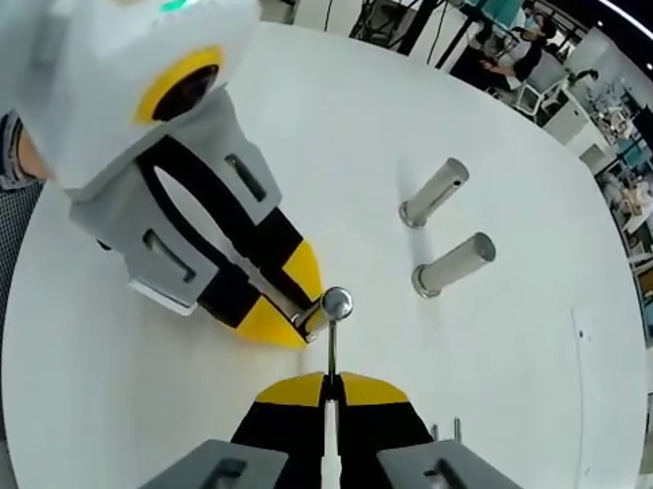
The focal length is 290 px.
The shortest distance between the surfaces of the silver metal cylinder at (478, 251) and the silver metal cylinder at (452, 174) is 3.4 centimetres.
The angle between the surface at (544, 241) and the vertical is 90°.
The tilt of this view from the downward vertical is 31°.
